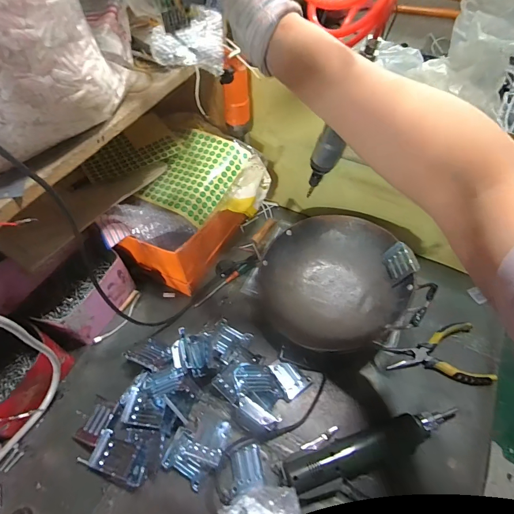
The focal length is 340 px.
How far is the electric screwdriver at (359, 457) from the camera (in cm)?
43.9
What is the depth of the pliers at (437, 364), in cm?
51.5
